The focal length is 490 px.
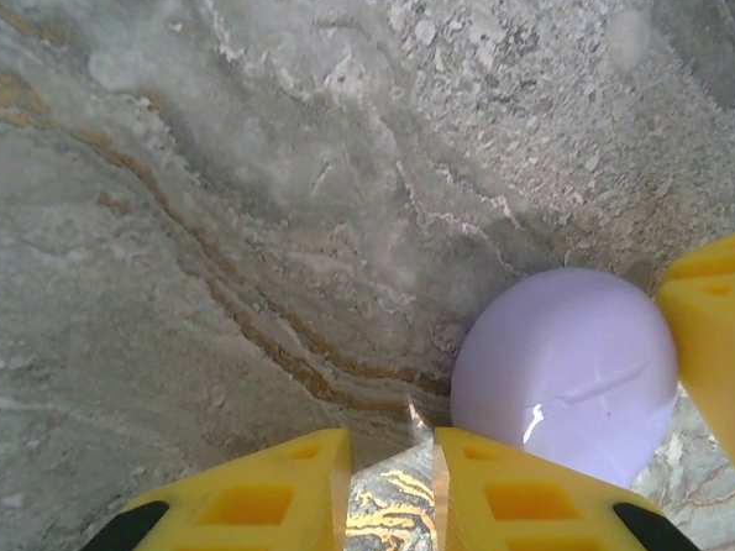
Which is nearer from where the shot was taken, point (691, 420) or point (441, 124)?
point (441, 124)

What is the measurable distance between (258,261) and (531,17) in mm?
69

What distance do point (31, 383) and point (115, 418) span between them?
0.013m

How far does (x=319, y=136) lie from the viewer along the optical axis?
3.24 inches

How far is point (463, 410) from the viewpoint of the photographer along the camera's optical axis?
91 mm

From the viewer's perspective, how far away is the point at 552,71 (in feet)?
0.312

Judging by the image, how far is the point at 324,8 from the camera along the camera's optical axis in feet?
0.259

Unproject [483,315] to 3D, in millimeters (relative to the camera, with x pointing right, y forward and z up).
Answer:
(22, 93, -8)

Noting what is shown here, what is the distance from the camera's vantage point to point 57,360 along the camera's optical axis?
0.075 m

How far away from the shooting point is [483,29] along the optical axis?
89 mm

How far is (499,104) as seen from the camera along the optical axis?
0.303 feet

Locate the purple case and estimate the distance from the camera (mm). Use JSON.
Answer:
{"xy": [562, 371], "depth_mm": 84}

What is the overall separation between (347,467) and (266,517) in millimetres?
22

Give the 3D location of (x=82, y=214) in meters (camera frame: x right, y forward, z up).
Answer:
(-0.042, 0.073, 0.009)

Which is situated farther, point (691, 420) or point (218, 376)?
point (691, 420)

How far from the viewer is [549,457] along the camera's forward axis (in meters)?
0.085

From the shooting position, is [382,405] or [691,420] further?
[691,420]
